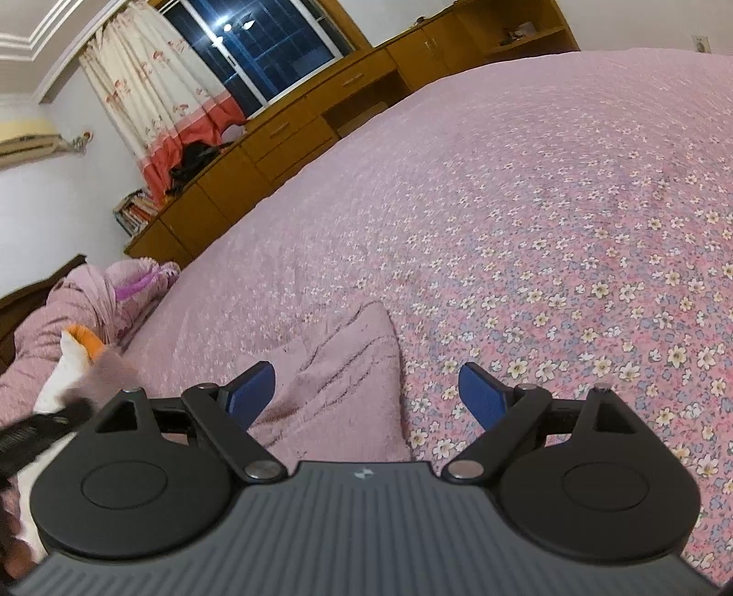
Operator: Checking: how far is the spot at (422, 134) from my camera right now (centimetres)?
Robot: 66.6 centimetres
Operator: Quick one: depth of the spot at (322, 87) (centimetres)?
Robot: 206.8 centimetres
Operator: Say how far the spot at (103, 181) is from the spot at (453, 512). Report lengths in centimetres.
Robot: 327.3 centimetres
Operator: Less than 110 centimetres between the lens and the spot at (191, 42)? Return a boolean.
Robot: false
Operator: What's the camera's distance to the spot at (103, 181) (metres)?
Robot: 2.186 metres
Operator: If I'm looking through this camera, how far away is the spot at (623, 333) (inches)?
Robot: 5.9 inches
